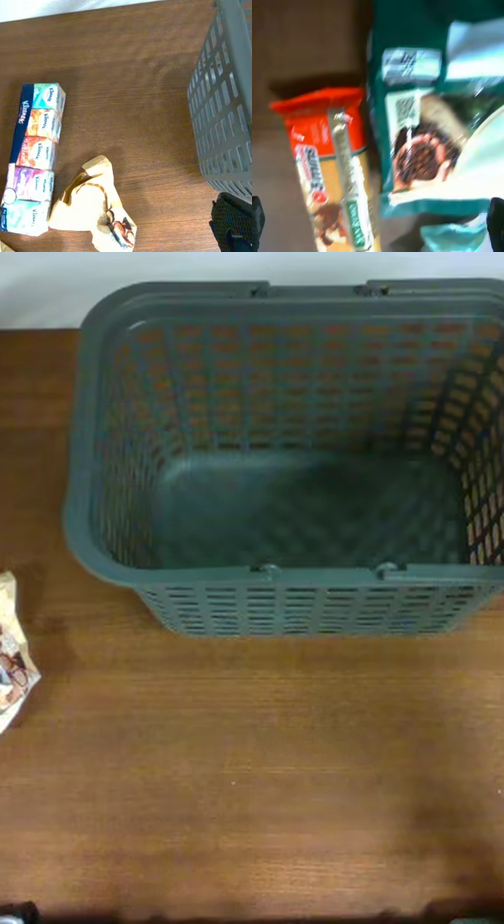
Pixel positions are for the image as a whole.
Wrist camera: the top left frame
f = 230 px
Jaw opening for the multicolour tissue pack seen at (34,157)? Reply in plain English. Maybe 77 millimetres.
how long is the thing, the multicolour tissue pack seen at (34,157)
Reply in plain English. It comes to about 265 millimetres.
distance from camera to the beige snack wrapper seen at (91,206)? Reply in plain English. The camera is 386 millimetres from the beige snack wrapper seen at (91,206).
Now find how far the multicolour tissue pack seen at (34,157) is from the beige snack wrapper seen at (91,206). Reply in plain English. Looks like 128 millimetres.
